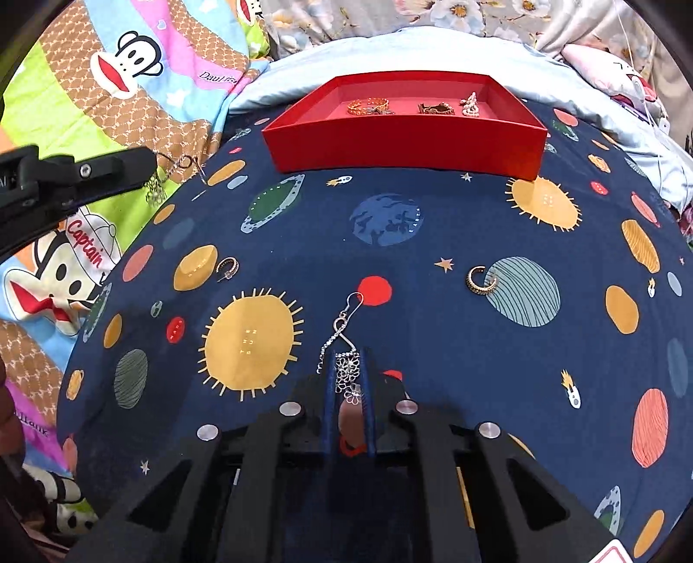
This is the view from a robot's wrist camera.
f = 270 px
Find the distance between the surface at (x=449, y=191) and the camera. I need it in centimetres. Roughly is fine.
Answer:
18 centimetres from the camera.
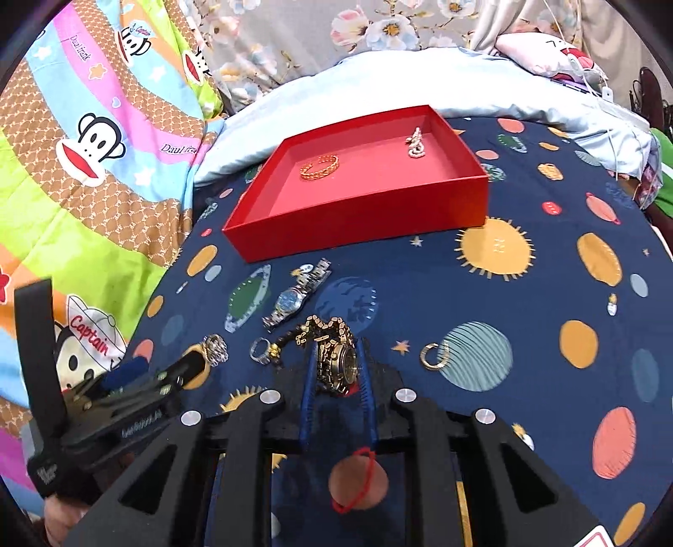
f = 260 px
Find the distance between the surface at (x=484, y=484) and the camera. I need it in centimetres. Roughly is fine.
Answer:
4 centimetres from the camera.
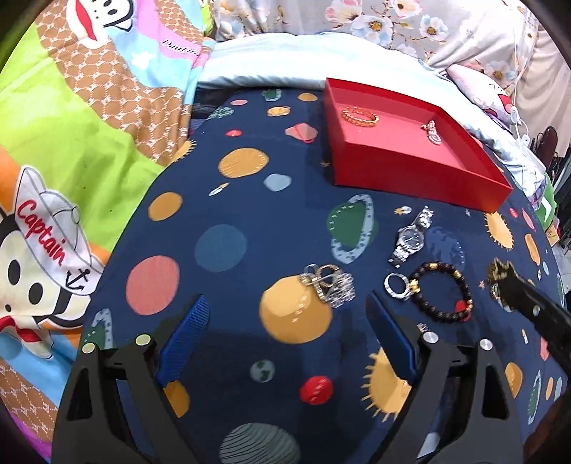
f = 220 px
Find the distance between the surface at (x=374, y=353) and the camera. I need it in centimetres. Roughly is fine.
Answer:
12 centimetres from the camera.
